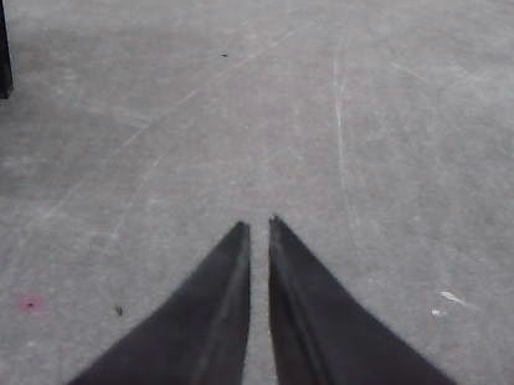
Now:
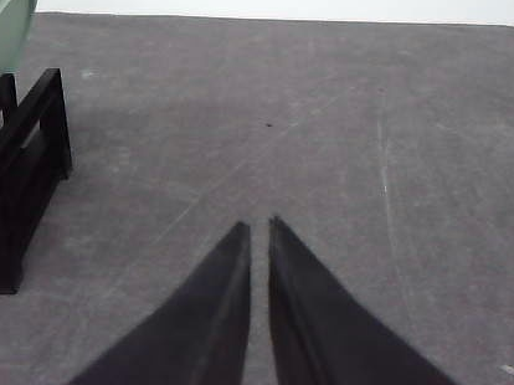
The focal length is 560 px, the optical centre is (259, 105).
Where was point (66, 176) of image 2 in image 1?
[6, 96]
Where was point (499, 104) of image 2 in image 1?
[454, 47]
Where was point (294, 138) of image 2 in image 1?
[250, 69]
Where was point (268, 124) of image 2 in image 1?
[224, 54]
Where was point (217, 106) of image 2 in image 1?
[172, 33]
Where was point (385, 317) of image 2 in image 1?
[331, 243]
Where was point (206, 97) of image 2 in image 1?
[160, 24]
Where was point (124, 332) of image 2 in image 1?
[65, 252]
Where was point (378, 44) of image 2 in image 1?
out of view
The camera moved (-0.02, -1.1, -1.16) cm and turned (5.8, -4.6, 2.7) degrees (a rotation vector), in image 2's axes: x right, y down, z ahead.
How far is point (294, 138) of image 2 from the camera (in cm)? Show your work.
Same point in image 1: (250, 69)
Lens distortion: small
Corrected for the turn = (250, 69) rotated by (-5.8, 4.6, -2.7) degrees = (295, 125)
Shift in y = 125 − 138 = -13 px
Pixels from centre = 125 − 105 = 20 px
Depth = (focal length × move down − pixels from centre × move ahead) ÷ shift = (560 × (-1.1) − 20 × (-1.16)) ÷ (-13) = (-616 − (-23.2)) ÷ (-13) = -592.8 ÷ (-13) = 45.6 cm
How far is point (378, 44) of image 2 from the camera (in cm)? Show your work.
Same point in image 1: out of view, so can't triangulate
Estimated depth ≈ 67.2 cm
